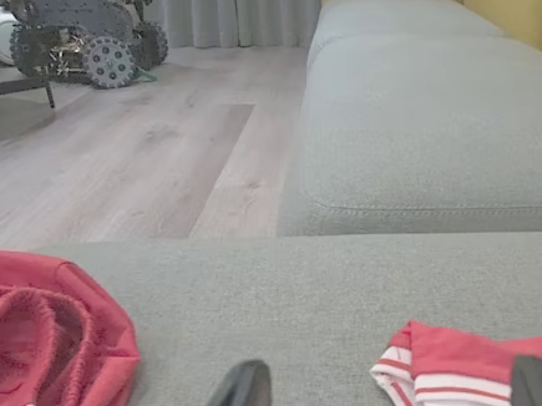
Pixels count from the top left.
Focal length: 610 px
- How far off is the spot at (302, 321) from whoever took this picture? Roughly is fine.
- 0.36 metres
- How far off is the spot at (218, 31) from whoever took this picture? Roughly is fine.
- 3.80 metres
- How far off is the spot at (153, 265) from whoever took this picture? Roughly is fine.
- 0.46 metres
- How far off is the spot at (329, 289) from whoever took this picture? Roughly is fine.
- 0.39 metres
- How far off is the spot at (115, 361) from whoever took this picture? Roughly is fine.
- 0.31 metres
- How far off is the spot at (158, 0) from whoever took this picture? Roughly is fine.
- 3.77 metres
